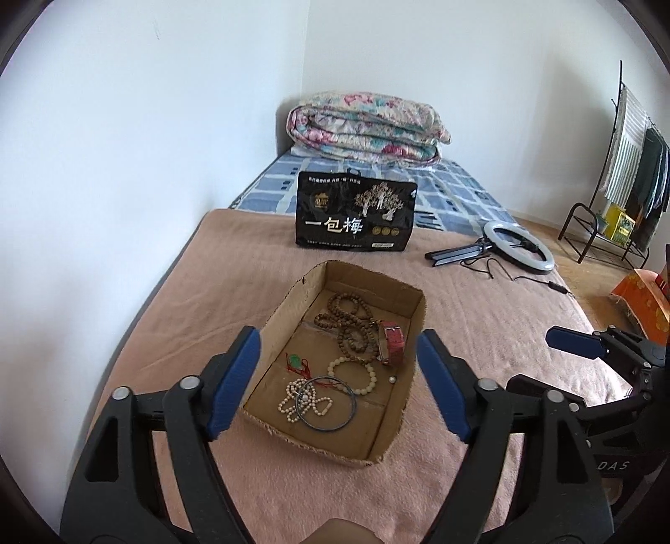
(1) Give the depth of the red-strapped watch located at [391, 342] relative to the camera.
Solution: 28.9cm
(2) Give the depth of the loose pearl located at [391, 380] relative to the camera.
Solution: 30.3cm
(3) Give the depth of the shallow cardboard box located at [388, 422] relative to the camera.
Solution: 23.6cm
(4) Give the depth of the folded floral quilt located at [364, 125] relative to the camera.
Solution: 100.9cm
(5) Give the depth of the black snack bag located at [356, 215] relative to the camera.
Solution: 49.5cm
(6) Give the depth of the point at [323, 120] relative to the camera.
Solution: 98.6cm
